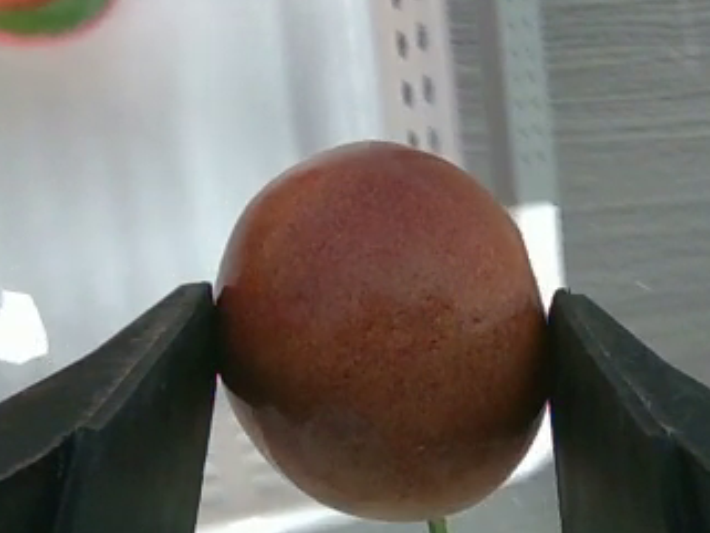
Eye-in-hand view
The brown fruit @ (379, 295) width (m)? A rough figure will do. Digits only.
0.05

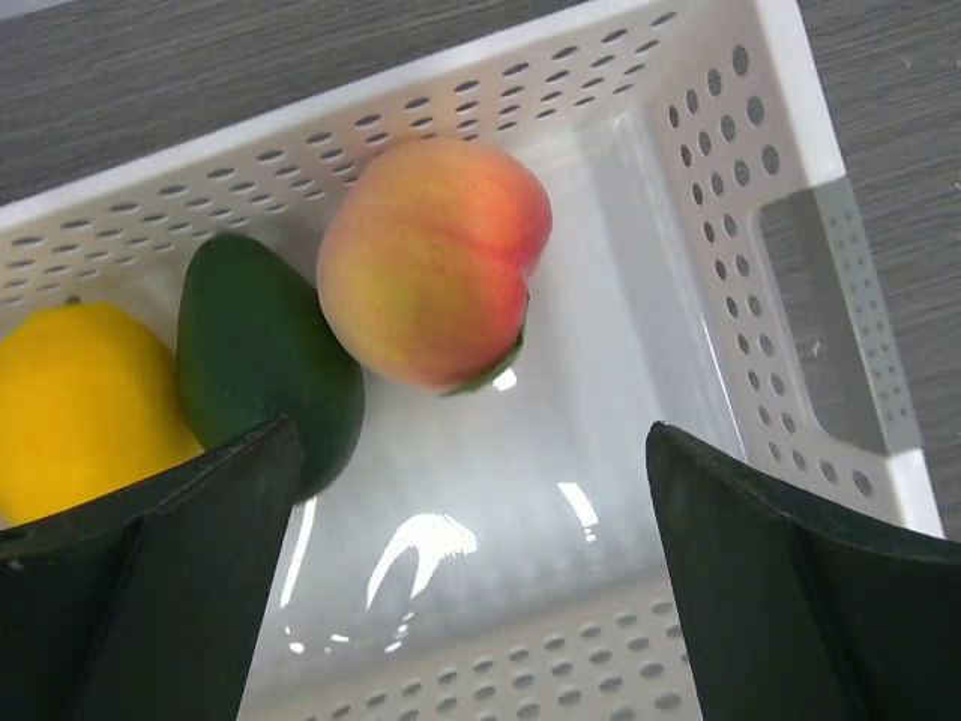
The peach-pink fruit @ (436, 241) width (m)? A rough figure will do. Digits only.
0.06

